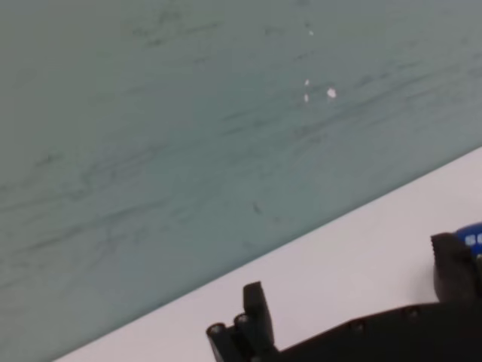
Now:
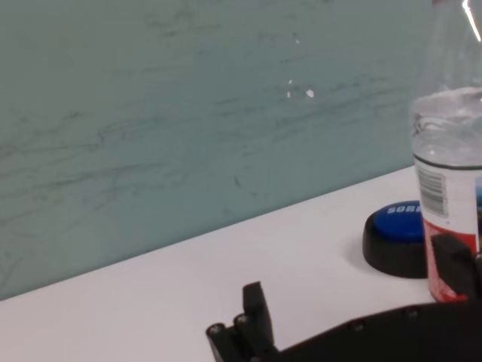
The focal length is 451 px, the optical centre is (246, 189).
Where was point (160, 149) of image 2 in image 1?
[160, 184]
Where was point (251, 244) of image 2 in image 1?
[286, 288]
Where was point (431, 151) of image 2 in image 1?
out of view
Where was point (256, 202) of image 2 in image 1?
[281, 229]
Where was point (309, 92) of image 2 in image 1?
[330, 92]
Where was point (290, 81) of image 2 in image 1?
[306, 82]
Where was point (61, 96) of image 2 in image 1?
[30, 137]
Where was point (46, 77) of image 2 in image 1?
[7, 116]
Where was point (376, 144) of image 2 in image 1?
[412, 142]
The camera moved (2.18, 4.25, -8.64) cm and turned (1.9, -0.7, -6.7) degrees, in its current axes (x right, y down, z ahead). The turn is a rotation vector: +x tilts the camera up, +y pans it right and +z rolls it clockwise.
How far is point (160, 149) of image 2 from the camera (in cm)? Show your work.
Match in image 1: (160, 184)
Lens distortion: small
Corrected for the turn = (160, 184) rotated by (-1.9, 0.7, 6.7) degrees = (166, 189)
Disparity in y = 189 - 149 = 40 px
Pixels from centre = 189 - 189 = 0 px
Depth = (focal length × move down - pixels from centre × move ahead) / disparity = (451 × 4.25 - 0 × (-8.64)) / 40 = (1916.75 - 0) / 40 = 1916.75 / 40 = 47.9 cm
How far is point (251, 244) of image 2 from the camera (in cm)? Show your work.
Match in image 1: (286, 288)
Lens distortion: small
Corrected for the turn = (286, 288) rotated by (-1.9, 0.7, 6.7) degrees = (279, 308)
Disparity in y = 308 - 244 = 64 px
Pixels from centre = 308 - 189 = 119 px
Depth = (focal length × move down - pixels from centre × move ahead) / disparity = (451 × 4.25 - 119 × (-8.64)) / 64 = (1916.75 - (-1028.16)) / 64 = 2944.91 / 64 = 46.0 cm
